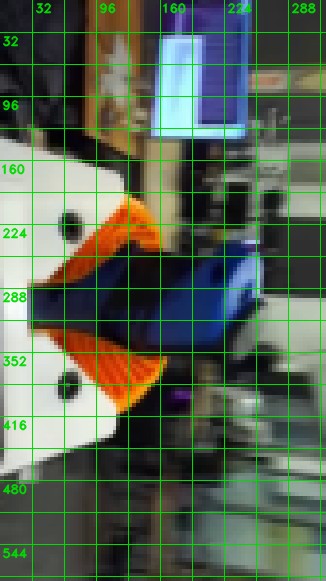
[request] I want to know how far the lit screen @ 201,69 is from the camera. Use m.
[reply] ~1.55 m
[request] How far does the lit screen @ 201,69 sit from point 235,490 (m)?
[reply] ~4.66 m
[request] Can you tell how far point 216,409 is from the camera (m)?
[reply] ~4.87 m
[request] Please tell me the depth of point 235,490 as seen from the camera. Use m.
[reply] ~4.79 m
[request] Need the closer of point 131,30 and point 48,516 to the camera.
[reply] Point 131,30
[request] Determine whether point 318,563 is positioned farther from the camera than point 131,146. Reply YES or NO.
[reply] YES
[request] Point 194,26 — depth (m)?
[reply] ~1.57 m
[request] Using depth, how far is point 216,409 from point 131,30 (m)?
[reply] ~4.16 m
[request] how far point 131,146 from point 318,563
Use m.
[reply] ~4.60 m
